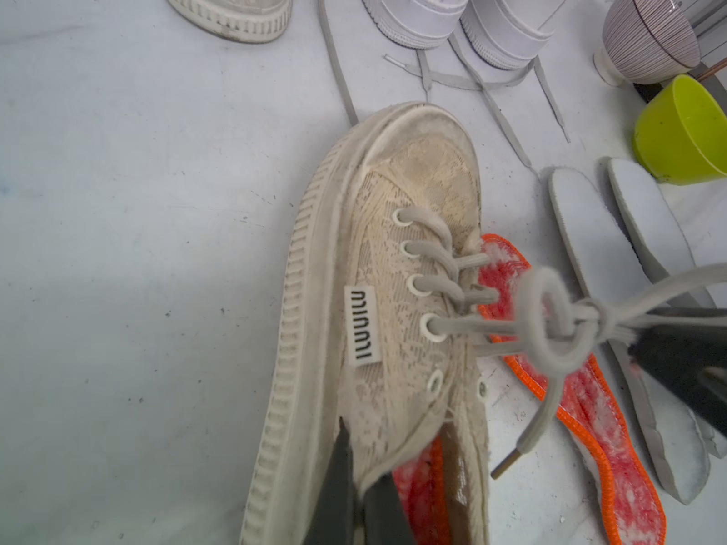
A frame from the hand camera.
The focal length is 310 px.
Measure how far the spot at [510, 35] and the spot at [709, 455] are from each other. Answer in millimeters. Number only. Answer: 378
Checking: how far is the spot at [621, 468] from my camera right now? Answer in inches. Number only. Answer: 8.6
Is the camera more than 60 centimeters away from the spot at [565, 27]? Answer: no
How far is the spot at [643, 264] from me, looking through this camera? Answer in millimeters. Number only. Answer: 294
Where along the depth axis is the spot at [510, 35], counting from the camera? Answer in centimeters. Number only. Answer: 26.9
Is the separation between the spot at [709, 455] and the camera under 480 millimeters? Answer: yes
